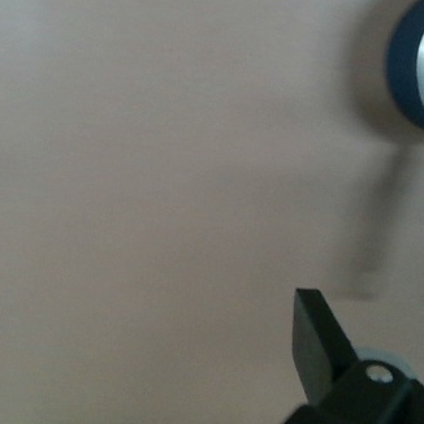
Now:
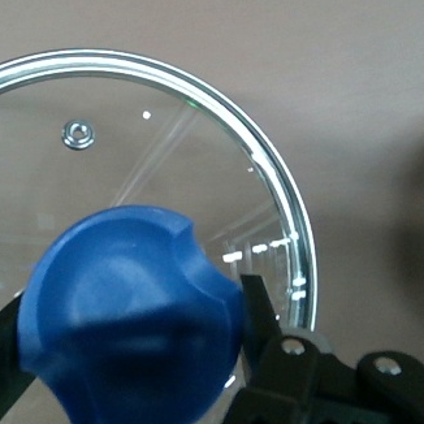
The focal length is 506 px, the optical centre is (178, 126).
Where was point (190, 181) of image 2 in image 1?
[227, 6]
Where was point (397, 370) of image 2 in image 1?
on the gripper
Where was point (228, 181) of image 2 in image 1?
[249, 8]
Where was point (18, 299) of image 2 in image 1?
on the gripper
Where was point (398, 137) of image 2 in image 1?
out of view
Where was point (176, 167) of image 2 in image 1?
out of view
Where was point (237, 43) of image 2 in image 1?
out of view
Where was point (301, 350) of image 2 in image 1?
on the gripper
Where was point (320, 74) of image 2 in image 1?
out of view
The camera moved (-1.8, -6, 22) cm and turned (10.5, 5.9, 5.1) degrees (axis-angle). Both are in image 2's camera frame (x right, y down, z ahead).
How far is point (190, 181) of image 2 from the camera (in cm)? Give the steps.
Same point in image 1: (227, 6)
Lens distortion: small
Without the rotation = (227, 6) rotated by (-10.5, -5.9, -5.1) degrees = (168, 100)
Shift in y = 100 - 181 = -81 px
Pixels from centre = 100 - 126 = -26 px
Depth = (focal length · move down - pixels from centre · move ahead) / shift = (506 · (-6) - (-26) · 22) / (-81) = (-3036 - (-572)) / (-81) = -2464 / (-81) = 30.4 cm
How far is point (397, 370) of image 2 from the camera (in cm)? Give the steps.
Same point in image 1: it moves with the camera, so can't triangulate
Depth by eye ≈ 10.3 cm
